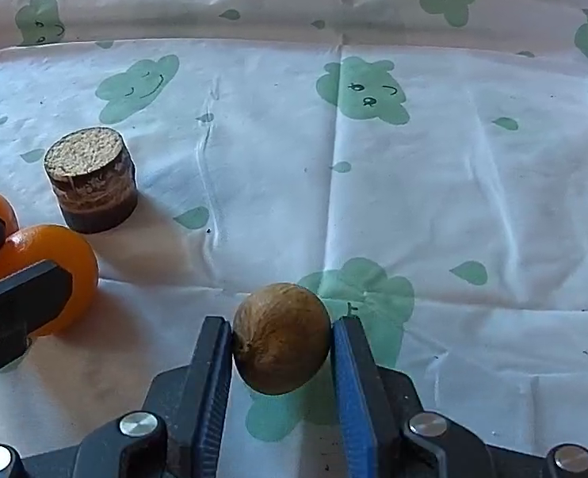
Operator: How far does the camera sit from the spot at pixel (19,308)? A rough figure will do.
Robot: about 11 cm
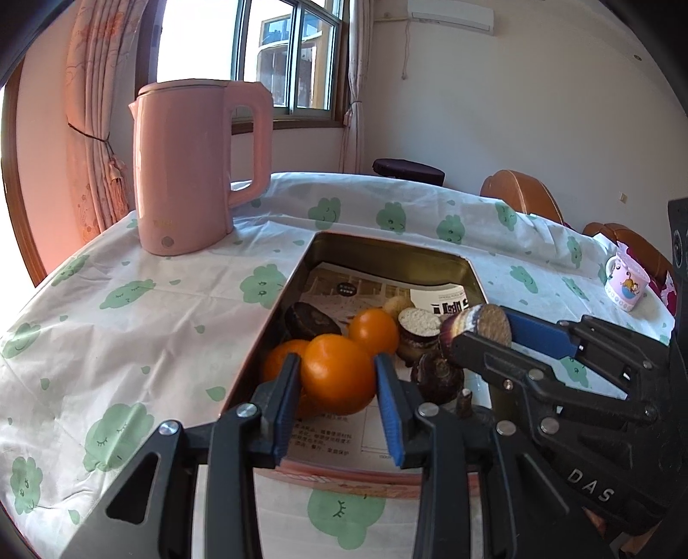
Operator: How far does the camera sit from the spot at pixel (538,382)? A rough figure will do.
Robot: about 7 cm
